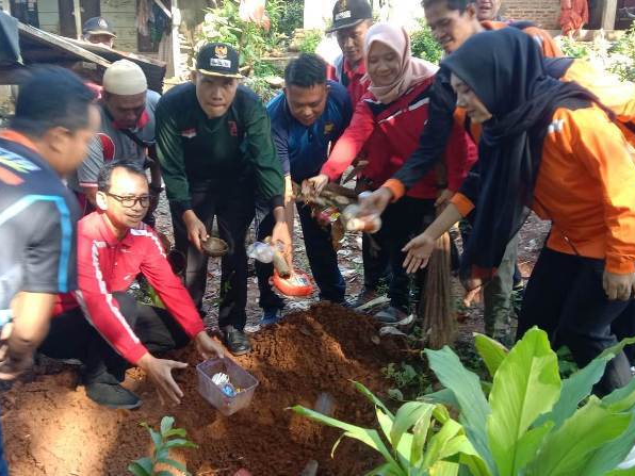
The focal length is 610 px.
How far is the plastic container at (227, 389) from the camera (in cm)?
302.0
